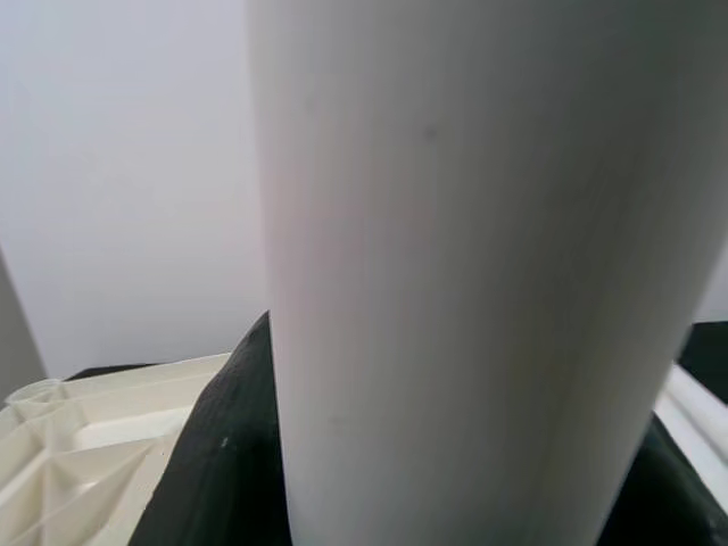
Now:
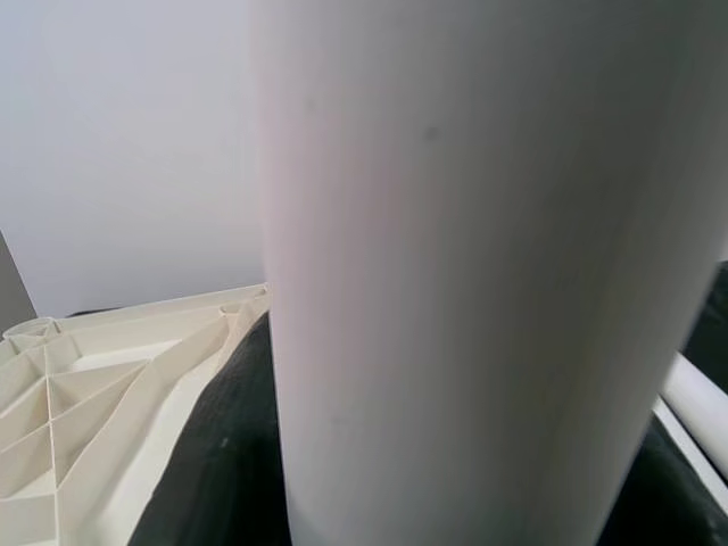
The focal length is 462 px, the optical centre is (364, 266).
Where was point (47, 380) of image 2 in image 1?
[48, 461]
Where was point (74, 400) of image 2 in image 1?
[75, 488]
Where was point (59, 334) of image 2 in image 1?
[65, 401]
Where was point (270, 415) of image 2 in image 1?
on the gripper
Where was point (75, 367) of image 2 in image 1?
[80, 445]
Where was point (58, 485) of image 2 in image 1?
out of view
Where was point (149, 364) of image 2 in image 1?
[159, 443]
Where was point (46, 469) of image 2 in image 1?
out of view
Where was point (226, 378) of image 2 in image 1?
on the gripper
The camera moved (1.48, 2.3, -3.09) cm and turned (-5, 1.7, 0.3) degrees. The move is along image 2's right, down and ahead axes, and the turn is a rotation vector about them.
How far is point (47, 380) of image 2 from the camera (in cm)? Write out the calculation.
Match in image 1: (48, 461)
Lens distortion: small
Corrected for the turn = (48, 461) rotated by (5, -1.7, -0.3) degrees = (39, 420)
Shift in y = 420 - 380 = 40 px
Pixels from centre = 420 - 266 = 154 px
Depth = (focal length * move down - pixels from centre * move ahead) / shift = (462 * 2.3 - 154 * (-3.09)) / 40 = (1062.6 - (-475.86)) / 40 = 1538.46 / 40 = 38.5 cm
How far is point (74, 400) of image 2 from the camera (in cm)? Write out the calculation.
Match in image 1: (75, 488)
Lens distortion: small
Corrected for the turn = (75, 488) rotated by (5, -1.7, -0.3) degrees = (68, 445)
Shift in y = 445 - 400 = 45 px
Pixels from centre = 445 - 266 = 179 px
Depth = (focal length * move down - pixels from centre * move ahead) / shift = (462 * 2.3 - 179 * (-3.09)) / 45 = (1062.6 - (-553.11)) / 45 = 1615.71 / 45 = 35.9 cm
